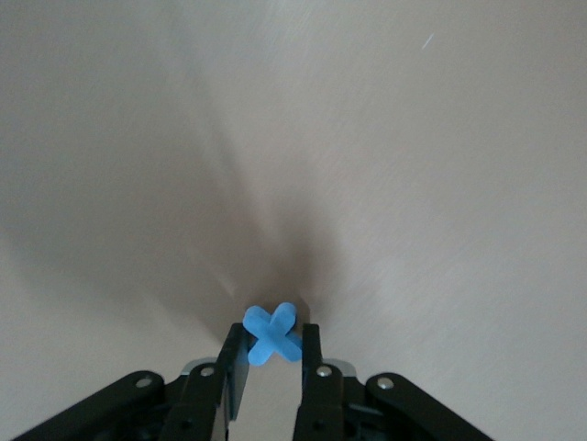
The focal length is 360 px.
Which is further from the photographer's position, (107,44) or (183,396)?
(107,44)

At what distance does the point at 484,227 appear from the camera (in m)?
0.159

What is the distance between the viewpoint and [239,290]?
0.158m

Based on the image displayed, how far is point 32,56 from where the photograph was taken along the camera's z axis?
13.6cm

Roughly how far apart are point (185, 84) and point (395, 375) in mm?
131

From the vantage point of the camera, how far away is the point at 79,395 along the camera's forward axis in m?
0.162

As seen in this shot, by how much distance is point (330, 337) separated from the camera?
0.164m

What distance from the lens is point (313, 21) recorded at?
0.139 meters

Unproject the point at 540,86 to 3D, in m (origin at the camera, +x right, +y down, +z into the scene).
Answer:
(0.103, -0.058, 0.149)

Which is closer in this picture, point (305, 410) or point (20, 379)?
point (305, 410)

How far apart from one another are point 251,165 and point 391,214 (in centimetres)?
6.4

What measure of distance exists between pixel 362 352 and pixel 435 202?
0.076m

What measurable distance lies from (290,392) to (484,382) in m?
0.096

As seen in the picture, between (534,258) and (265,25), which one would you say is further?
(534,258)

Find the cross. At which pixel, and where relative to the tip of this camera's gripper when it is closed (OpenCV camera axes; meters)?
(272,333), offset (0.001, -0.017, -0.017)

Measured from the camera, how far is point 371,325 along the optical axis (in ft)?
0.538

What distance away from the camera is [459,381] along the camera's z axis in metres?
0.172

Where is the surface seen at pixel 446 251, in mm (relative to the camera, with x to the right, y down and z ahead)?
(67, 12, 160)
